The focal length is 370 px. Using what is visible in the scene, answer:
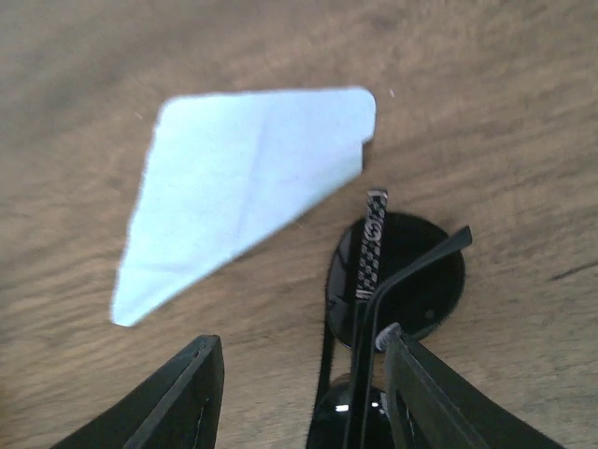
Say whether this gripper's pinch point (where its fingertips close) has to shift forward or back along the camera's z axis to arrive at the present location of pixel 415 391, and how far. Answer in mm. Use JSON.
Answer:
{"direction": "back", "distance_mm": 18}

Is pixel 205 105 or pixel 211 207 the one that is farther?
pixel 205 105

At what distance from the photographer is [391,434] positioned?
0.138 meters

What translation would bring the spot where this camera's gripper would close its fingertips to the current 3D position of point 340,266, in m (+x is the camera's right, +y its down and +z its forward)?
(0.017, -0.016, 0.066)

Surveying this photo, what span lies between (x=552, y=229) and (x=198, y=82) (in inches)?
8.14

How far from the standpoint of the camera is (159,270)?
198mm

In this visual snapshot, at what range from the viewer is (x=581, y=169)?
0.149 m

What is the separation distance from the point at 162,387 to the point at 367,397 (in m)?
0.091

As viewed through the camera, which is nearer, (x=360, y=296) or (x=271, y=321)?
(x=360, y=296)

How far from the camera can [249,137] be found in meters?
0.203

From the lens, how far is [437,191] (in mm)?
165

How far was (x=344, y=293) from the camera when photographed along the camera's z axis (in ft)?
0.512

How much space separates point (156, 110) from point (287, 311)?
0.156 meters

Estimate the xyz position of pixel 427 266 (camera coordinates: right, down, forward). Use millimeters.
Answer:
(53, 17, 149)

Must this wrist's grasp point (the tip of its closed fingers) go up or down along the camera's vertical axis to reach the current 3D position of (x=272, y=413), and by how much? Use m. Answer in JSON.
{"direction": "down", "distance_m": 0.050}

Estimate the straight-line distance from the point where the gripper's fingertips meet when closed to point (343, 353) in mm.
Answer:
70

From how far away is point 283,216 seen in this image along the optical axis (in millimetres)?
181

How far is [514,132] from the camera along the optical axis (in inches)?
6.35

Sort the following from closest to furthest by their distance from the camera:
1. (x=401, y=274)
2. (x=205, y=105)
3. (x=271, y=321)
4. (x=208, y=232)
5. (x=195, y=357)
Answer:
(x=195, y=357) → (x=401, y=274) → (x=271, y=321) → (x=208, y=232) → (x=205, y=105)

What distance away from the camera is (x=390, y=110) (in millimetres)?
183

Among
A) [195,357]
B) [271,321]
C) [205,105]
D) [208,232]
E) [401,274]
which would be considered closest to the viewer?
[195,357]

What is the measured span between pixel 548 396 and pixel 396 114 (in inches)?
5.29

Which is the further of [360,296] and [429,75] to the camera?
[429,75]

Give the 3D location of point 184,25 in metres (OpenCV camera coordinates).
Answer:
(-0.077, -0.136, 0.248)

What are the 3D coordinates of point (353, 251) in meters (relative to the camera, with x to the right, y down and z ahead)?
(0.025, 0.012, 0.160)

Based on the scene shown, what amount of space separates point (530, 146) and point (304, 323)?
0.417 feet

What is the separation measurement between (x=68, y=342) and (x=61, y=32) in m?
0.246
